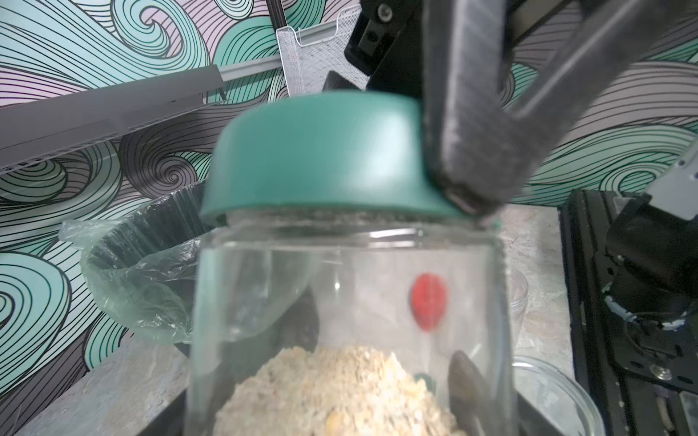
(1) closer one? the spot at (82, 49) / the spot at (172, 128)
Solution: spot at (82, 49)
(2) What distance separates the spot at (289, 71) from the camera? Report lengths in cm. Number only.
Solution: 68.5
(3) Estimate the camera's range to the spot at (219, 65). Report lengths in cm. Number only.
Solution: 60.0
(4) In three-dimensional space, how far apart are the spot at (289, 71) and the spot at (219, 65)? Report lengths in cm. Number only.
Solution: 17.9
